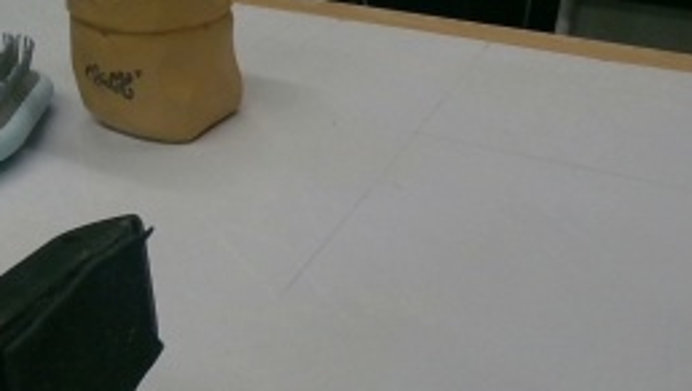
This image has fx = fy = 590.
Query: Which of pixel x=497, y=336 or pixel x=604, y=30 is the shorter distance from the camera?
Result: pixel x=497, y=336
Query: Which of pixel x=20, y=52 or pixel x=105, y=354 is the shorter distance from the camera?
Result: pixel x=105, y=354
Query: Which of pixel x=650, y=226 or pixel x=296, y=84 is the shorter distance from the camera?
Result: pixel x=650, y=226
Query: What is the distance between pixel x=105, y=354 and pixel x=242, y=14, measured point to point (cm)? Leave out the unit.
Result: 44.5
Query: How far does the camera sit from pixel x=242, y=14 (cm)? Leave out the unit.
Result: 48.4
Query: Roughly how far is pixel x=650, y=226 from pixel x=296, y=84 in the actual scene (cm)? Leave out the unit.
Result: 22.0
Query: Next, the distance between pixel x=604, y=30 and pixel x=20, y=52. Report lengths in cm. Leave out the unit.
Result: 159.5
